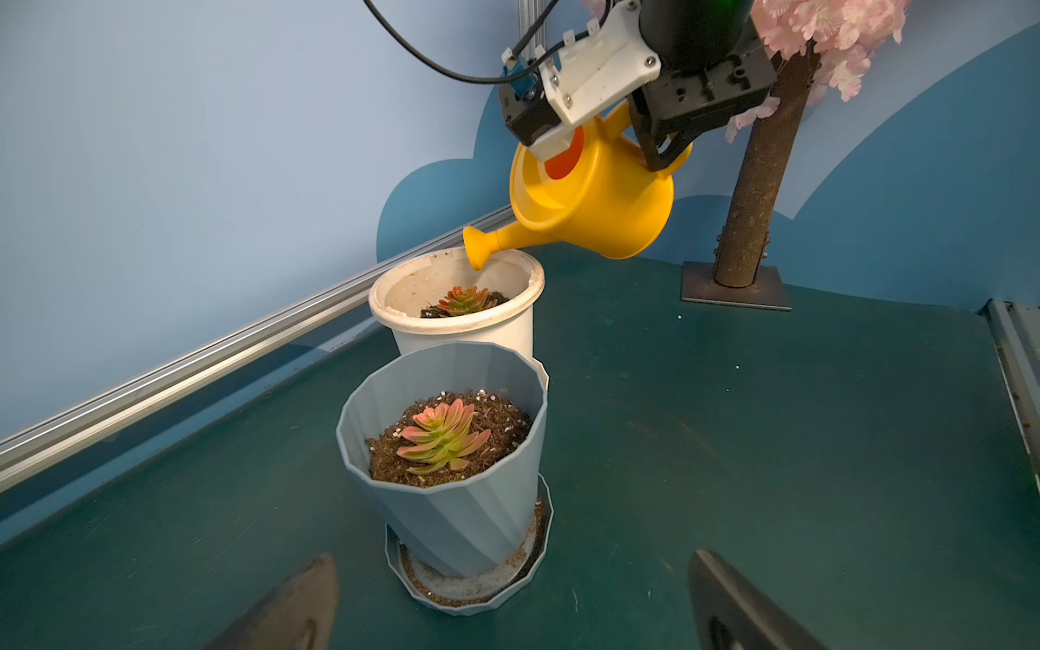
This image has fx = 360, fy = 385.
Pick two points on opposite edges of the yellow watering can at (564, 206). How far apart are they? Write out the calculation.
True size ≈ 20.3 cm
Edge pixels: (467, 247), (690, 153)
Size in pixels = sqrt((690 - 467)^2 + (247 - 153)^2) = 242 px
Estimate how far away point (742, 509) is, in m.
0.300
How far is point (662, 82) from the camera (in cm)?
20.2
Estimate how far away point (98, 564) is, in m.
0.304
